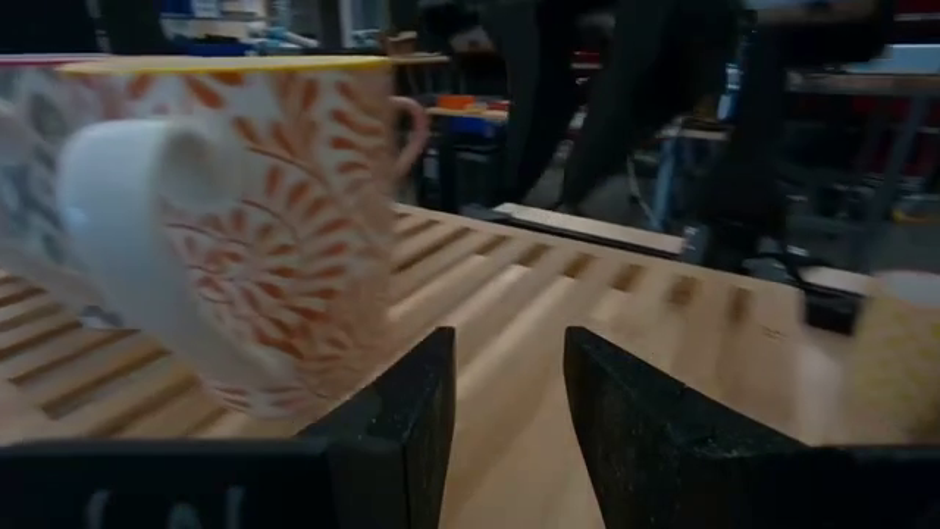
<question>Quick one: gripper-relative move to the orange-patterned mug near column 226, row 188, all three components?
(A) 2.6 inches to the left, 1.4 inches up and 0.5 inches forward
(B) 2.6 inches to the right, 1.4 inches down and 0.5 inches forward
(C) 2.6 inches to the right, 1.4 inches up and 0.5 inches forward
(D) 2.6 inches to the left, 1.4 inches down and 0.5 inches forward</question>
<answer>(A)</answer>
